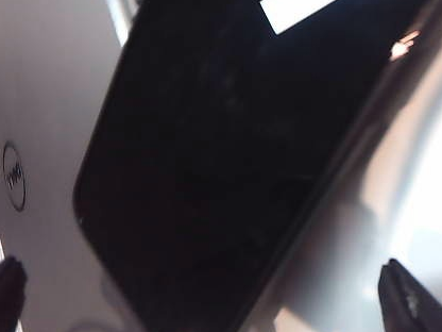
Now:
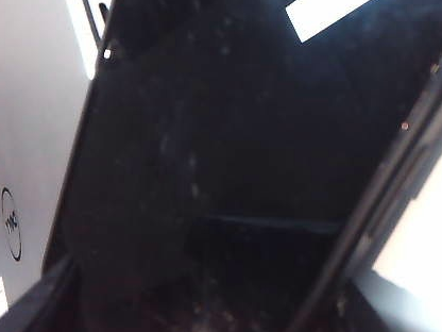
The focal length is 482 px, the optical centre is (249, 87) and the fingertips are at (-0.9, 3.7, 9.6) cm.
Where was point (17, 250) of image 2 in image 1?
[21, 200]
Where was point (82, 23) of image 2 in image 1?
out of view
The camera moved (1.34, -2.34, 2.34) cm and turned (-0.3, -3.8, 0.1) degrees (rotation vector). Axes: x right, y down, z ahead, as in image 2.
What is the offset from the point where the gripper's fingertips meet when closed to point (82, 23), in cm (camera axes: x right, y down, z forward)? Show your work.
Match in image 1: out of view, so can't triangulate
Estimated depth ~ 15.5 cm
Right of the camera = (x - centre x) * depth / focal length = (82 - 249) * 15.5 / 482 = -5.4 cm
Down from the camera = (y - centre y) * depth / focal length = (23 - 87) * 15.5 / 482 = -2.1 cm
From the fingertips = (right, down, depth) - fingertips = (-5.4, -2.1, 15.5) - (-0.9, 3.7, 9.6) = (-4.5, -5.8, 5.9) cm
Would the fingertips close on that exact spot? no
